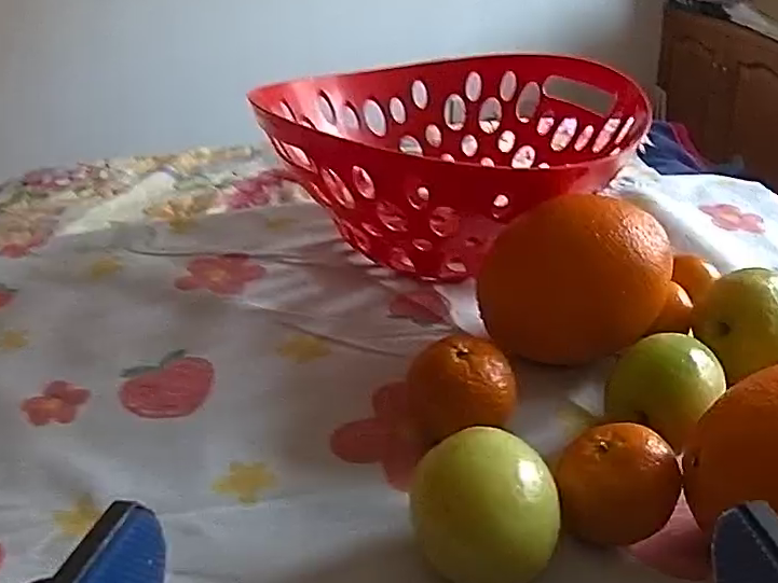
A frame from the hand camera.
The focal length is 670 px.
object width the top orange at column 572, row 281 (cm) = 9.1
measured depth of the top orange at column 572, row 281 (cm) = 28.5
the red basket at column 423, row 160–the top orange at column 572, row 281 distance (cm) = 8.6
